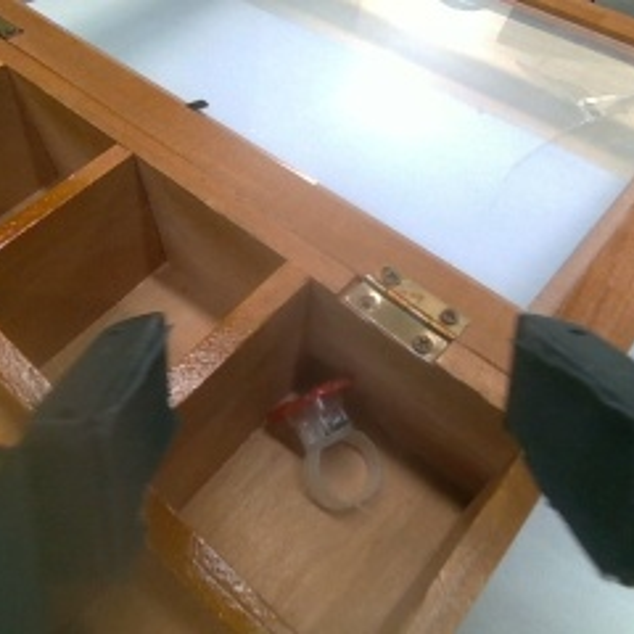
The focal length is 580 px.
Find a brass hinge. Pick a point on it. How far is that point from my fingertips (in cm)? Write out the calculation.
Where the fingertips would meet: pixel (332, 349), depth ≈ 11.2 cm
Brass hinge: pixel (387, 297), depth ≈ 12.9 cm
Ahead = object depth − fingertip depth = 12.9 − 11.2 = 1.7 cm
Right of the fingertips ≈ 1.4 cm
Down from the fingertips ≈ -1.1 cm
Distance = √(ahead² + right² + down²) = √(1.7² + 1.4² + (-1.1)²) = 2.5 cm
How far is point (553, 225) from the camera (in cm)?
17.7
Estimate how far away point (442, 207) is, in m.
0.19
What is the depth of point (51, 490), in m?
0.06
